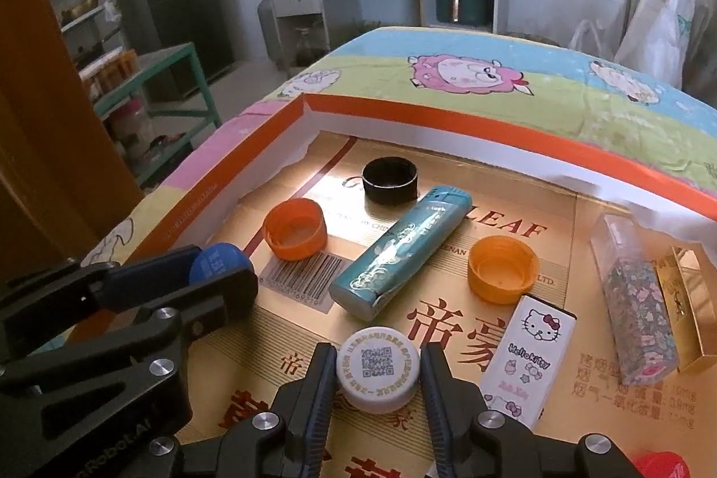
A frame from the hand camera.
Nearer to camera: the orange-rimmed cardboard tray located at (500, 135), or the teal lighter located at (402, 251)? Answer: the teal lighter
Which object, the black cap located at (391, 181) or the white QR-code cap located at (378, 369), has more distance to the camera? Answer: the black cap
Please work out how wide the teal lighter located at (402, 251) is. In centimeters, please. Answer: 2.2 cm
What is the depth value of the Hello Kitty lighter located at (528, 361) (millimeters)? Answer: 113 mm
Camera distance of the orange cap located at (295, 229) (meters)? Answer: 0.167 m
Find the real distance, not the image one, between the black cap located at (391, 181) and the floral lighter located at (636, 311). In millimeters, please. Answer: 139 mm
